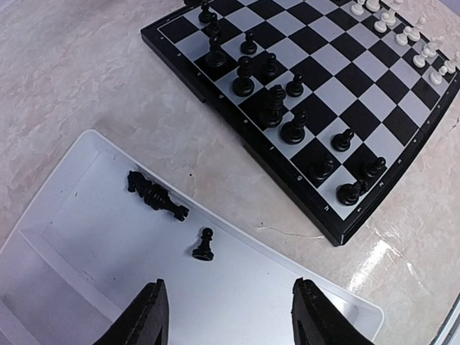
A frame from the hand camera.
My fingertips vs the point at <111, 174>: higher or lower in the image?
The fingertips are lower in the image.
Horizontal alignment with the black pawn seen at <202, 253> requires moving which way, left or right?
In this image, the black pawn seen at <202, 253> sits on the gripper's left.
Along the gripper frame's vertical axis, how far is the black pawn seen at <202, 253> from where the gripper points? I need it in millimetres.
In gripper coordinates, the vertical correction needed to align with the black pawn seen at <202, 253> is 67 mm down.
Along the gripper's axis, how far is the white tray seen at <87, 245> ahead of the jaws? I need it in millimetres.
Looking down the gripper's axis, the fingertips are behind the white tray seen at <87, 245> by 93 mm.
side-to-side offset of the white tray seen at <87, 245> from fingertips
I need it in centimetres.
Relative to the jaws, the side-to-side position of the white tray seen at <87, 245> is 11.3 cm to the left.
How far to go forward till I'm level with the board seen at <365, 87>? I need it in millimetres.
Looking down the gripper's axis, the fingertips are behind the board seen at <365, 87> by 193 mm.
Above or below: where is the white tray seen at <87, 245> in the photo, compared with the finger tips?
In the photo, the white tray seen at <87, 245> is above the finger tips.
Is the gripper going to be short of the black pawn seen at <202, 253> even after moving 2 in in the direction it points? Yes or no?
Yes
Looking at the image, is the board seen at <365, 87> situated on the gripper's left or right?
Relative to the end effector, the board seen at <365, 87> falls on the right.
